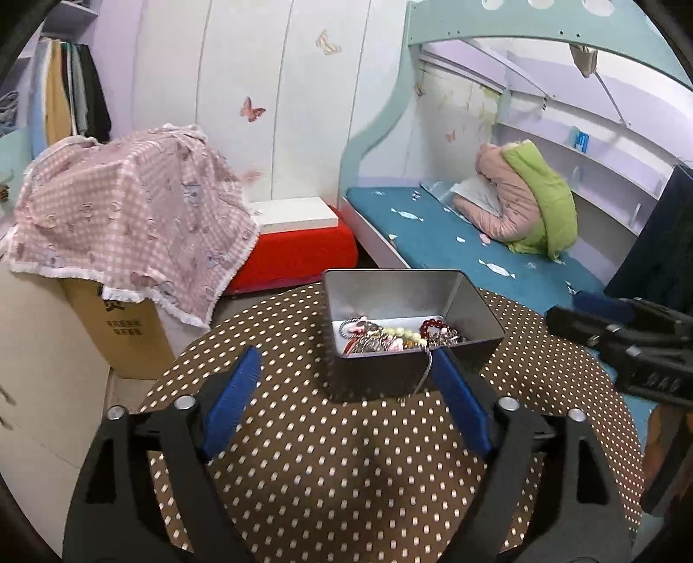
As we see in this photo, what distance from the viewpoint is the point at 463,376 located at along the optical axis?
8.6 centimetres

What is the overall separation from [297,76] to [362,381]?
1.360 m

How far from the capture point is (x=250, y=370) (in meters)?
0.099

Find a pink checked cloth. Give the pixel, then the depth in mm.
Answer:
(130, 208), 439 mm

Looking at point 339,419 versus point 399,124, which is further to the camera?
point 399,124

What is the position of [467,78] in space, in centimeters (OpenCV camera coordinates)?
(78.7, -129.9, 122.5)

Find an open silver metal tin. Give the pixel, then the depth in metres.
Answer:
(390,290), 0.256 metres

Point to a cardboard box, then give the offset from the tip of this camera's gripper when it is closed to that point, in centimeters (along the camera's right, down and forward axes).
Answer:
(126, 329), offset (-74.9, 14.0, 53.0)

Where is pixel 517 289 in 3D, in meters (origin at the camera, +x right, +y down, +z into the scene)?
(0.655, 0.041, 0.868)

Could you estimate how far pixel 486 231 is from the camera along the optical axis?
3.928ft

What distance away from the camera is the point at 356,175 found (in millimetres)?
1429

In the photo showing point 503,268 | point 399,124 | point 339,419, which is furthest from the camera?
point 399,124

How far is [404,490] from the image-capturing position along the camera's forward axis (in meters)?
0.142

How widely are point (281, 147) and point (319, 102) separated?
0.306 metres

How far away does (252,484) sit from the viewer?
0.135 meters

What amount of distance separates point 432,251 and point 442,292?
2.557 feet

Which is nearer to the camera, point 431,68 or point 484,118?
point 431,68

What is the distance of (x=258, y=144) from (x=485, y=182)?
1.205 m

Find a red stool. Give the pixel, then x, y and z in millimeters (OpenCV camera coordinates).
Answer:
(295, 251), at (-235, -123, 1203)

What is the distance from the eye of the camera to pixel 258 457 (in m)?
0.153

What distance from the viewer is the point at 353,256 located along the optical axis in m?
1.354
